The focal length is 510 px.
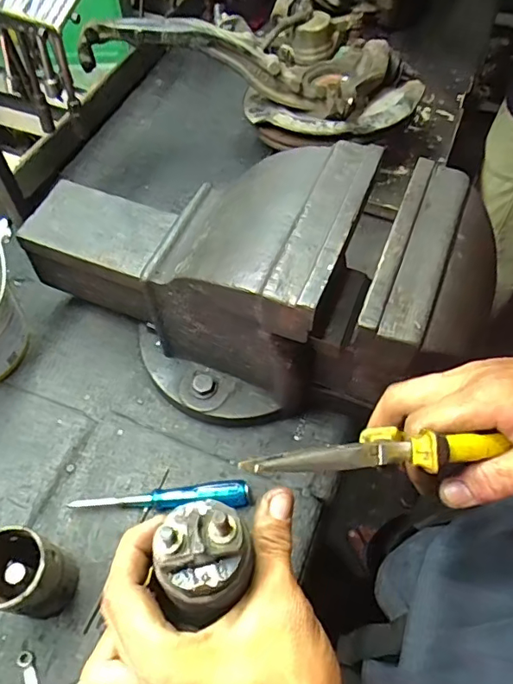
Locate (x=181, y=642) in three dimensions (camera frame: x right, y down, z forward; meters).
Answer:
(-0.034, 0.139, 0.235)

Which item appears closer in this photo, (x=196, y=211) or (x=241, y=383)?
(x=196, y=211)

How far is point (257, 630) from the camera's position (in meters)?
0.24

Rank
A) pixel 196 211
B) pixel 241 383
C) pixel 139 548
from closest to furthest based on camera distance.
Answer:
pixel 139 548 < pixel 196 211 < pixel 241 383

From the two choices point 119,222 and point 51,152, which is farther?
point 51,152

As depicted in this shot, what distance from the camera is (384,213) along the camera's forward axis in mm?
799

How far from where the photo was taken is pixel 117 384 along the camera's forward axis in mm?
656

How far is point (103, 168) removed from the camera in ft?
2.92

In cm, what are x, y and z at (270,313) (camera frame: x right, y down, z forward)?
(1.2, -2.4, 41.5)

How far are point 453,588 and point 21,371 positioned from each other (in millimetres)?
562

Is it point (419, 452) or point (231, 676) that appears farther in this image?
point (419, 452)

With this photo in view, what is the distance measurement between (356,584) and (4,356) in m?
1.06

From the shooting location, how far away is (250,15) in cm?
105.6

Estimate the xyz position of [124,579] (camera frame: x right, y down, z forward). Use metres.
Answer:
(-0.064, 0.116, 0.248)

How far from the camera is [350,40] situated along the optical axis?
83.3 centimetres

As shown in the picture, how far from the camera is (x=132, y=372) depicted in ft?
2.17

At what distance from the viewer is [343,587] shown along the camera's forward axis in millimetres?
1304

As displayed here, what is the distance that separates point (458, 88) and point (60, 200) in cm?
73.2

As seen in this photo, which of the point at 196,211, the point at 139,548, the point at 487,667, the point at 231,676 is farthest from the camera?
the point at 196,211

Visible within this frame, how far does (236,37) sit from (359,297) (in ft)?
1.45

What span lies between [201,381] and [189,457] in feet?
0.30

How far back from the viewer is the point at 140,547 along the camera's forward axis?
0.26 m

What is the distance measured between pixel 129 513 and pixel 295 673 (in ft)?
1.22
